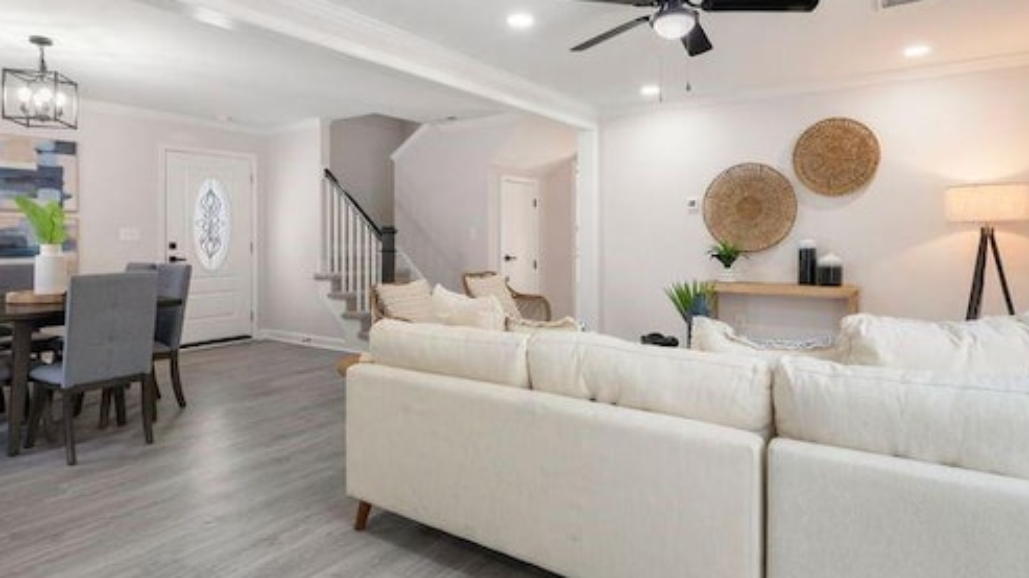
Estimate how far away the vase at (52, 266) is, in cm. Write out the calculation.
Edge pixels: (50, 244), (50, 295)
Physical size ≈ 33.6 cm
Apparent size = 295 − 244 = 51 px
Focal length ≈ 590 px
Depth = focal length × physical size ÷ apparent size = 590 × 33.6 ÷ 51 = 388.7 cm
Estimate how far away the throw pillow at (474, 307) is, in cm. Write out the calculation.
Edge pixels: (432, 301), (507, 317)
Physical size ≈ 36.9 cm
Apparent size = √((507 − 432)² + (317 − 301)²) = 77 px
Depth = focal length × physical size ÷ apparent size = 590 × 36.9 ÷ 77 = 282.7 cm
